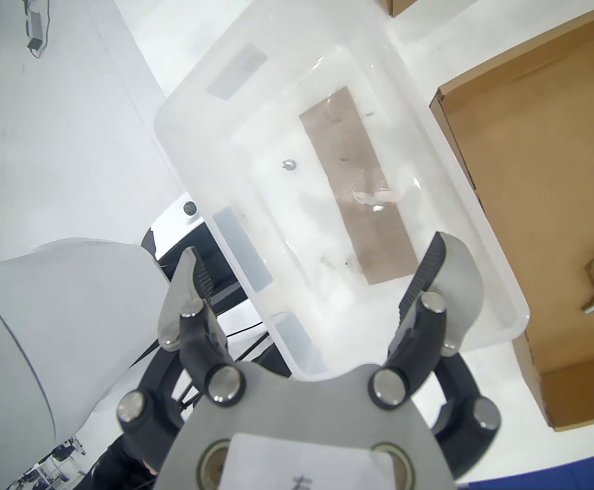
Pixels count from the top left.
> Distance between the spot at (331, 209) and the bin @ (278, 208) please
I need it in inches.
2.7 in or so.
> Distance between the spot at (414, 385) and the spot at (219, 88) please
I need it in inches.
10.1 in or so.
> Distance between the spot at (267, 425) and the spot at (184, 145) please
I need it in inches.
9.5 in or so.
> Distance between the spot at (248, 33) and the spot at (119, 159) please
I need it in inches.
65.7 in or so.
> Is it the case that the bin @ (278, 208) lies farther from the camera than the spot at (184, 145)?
yes
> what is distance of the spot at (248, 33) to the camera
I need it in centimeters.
The camera is 17.0 cm from the spot at (248, 33).
